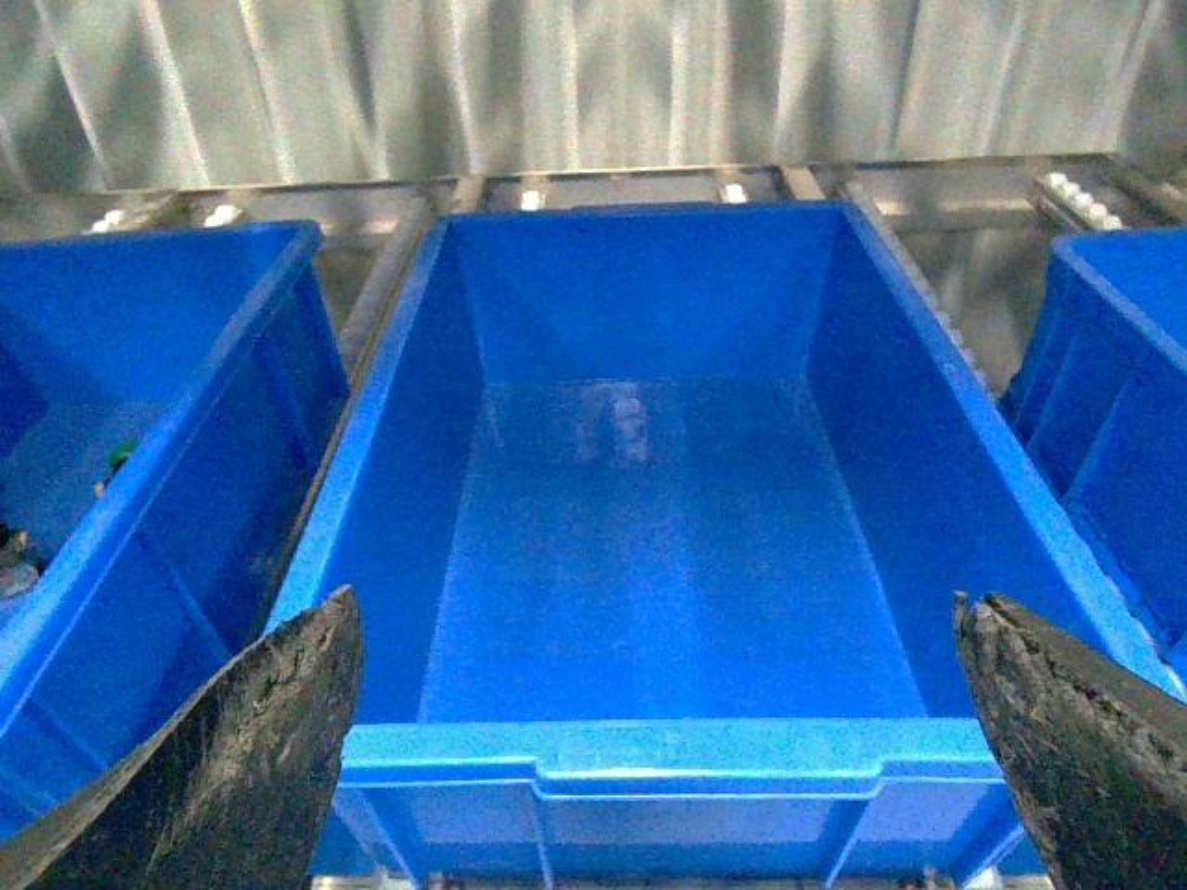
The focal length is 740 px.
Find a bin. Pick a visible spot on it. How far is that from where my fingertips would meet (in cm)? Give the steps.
Where the fingertips would meet: pixel (652, 620), depth ≈ 10.0 cm
Bin: pixel (674, 477), depth ≈ 62.5 cm
Forward = object depth − fingertip depth = 62.5 − 10.0 = 52.5 cm
Right of the fingertips ≈ 6.0 cm
Down from the fingertips ≈ -0.3 cm
Straight-line distance = √(forward² + right² + down²) = √(52.5² + 6.0² + (-0.3)²) = 52.8 cm
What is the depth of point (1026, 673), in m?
0.084
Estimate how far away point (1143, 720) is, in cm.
7.0
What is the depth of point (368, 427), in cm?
41.5
